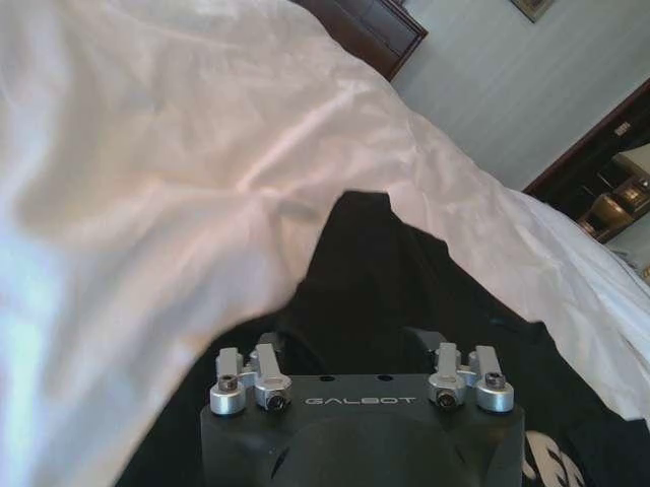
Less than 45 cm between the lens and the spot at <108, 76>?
yes
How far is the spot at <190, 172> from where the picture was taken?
28.9 cm
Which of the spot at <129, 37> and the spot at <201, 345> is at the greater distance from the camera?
the spot at <129, 37>
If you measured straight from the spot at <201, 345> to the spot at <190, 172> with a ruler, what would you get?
14.4 cm
